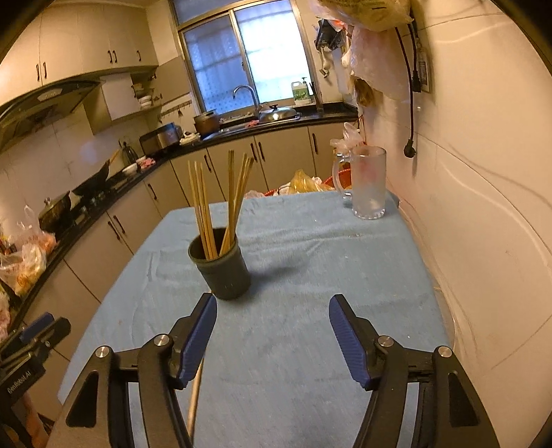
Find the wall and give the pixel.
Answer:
[441,190]

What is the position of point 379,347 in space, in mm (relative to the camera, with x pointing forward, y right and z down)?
(67, 41, 47)

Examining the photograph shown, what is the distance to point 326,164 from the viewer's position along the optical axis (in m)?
1.44

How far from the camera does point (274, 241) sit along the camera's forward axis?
457mm

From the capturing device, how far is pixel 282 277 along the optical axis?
37.1 centimetres

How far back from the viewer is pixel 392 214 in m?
0.45

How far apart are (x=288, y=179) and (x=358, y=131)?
0.63m

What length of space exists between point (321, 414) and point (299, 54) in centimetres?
220.5

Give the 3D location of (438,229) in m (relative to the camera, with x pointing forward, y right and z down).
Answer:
(0.445, 0.419, 0.005)

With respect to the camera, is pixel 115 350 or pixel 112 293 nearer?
pixel 115 350

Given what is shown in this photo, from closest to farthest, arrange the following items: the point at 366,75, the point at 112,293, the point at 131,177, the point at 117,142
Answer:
the point at 112,293 < the point at 366,75 < the point at 131,177 < the point at 117,142

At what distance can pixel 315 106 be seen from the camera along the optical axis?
5.504 feet

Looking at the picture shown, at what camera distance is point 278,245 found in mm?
446

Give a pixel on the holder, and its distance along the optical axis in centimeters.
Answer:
(223, 269), 31.0 centimeters

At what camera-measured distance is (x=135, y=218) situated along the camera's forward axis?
3.854 ft

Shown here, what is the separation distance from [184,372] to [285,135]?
1.46 m

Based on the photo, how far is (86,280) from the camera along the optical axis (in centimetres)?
75.7

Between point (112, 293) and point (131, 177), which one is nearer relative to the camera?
point (112, 293)

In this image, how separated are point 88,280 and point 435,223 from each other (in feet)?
4.72
